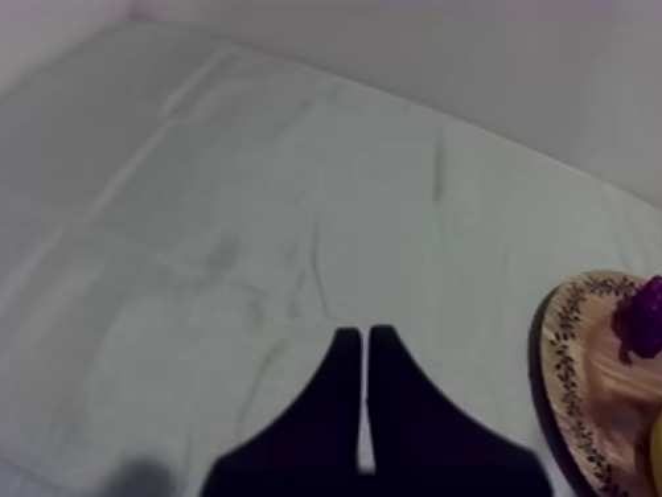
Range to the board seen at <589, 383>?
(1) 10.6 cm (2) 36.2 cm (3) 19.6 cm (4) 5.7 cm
2

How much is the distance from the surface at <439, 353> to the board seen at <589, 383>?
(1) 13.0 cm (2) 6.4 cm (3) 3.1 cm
1

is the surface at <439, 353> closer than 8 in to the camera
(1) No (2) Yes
1

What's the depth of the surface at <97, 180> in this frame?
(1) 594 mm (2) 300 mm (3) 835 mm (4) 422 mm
4

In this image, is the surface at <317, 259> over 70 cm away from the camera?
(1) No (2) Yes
1

